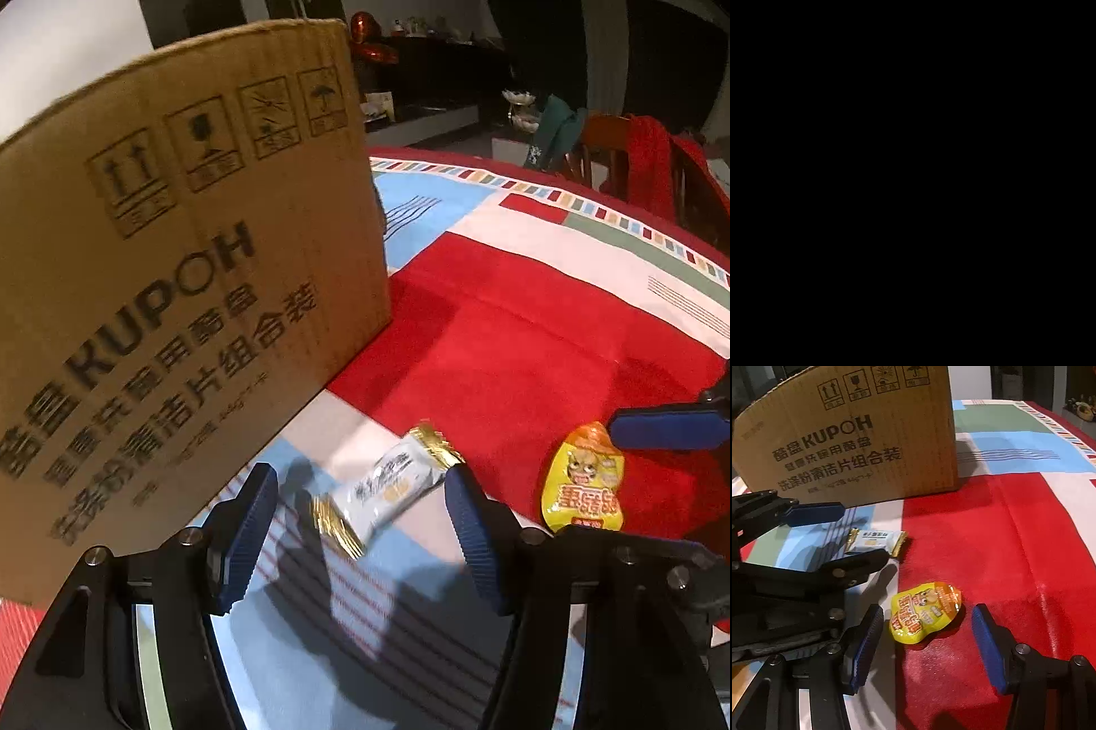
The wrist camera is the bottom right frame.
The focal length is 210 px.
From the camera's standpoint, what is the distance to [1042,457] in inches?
8.60

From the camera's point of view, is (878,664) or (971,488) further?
(971,488)

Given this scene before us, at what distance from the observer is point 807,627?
3.10 inches

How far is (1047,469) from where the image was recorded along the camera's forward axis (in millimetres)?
201

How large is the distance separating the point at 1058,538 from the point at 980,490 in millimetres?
88

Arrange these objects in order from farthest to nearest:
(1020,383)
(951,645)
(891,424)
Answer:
(1020,383) > (891,424) > (951,645)

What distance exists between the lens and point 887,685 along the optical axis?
10.5 cm

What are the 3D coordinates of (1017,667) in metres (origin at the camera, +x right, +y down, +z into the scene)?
(0.041, 0.048, 0.065)

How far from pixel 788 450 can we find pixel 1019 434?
12.63 inches

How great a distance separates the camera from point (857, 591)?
0.493 ft

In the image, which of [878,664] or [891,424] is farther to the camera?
[891,424]

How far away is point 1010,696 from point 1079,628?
63 mm

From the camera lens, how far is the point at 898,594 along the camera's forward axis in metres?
0.130

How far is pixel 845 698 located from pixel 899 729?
3.9 centimetres

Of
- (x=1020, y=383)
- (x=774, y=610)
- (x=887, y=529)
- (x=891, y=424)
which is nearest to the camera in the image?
(x=774, y=610)

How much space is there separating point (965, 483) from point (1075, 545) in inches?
4.88

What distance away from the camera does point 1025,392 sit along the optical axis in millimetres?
2150

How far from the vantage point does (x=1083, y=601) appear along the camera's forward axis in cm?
10.6

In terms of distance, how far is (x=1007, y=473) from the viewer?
205mm

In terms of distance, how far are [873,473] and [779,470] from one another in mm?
99

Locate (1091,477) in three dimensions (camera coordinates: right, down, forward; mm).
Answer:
(220, -90, 180)

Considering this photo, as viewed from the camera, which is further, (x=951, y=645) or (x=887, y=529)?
(x=887, y=529)

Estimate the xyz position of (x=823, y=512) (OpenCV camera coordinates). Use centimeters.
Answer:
(-7.7, -2.9, 16.3)
